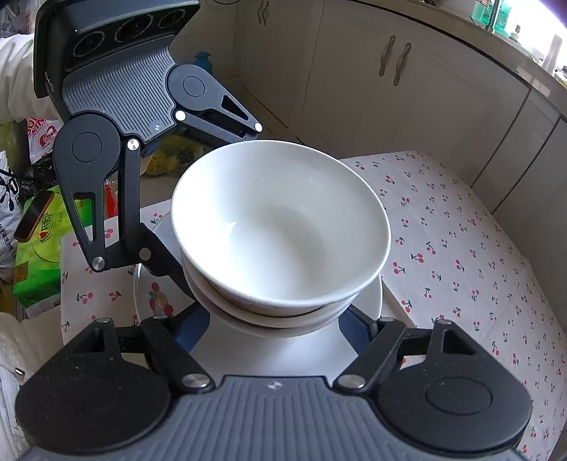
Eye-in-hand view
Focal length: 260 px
I'd like the distance from the camera to the table near column 460, row 248. Give it in centimeters. Just the number.

28.5

is the point at column 254, row 405 behind the point at column 152, row 348 depth-wise

nope

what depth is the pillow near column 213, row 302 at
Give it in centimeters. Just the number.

not found

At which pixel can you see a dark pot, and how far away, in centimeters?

no dark pot in this image

